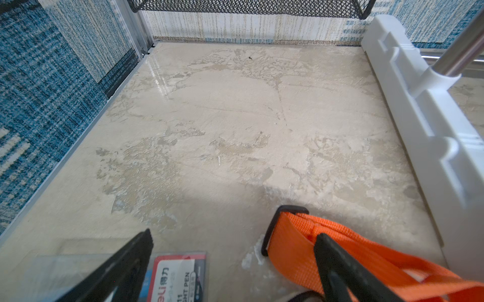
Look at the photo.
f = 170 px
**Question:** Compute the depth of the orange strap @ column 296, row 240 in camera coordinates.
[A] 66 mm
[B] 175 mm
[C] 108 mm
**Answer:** C

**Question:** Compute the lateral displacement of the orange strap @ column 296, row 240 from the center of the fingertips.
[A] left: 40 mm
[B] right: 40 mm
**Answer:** B

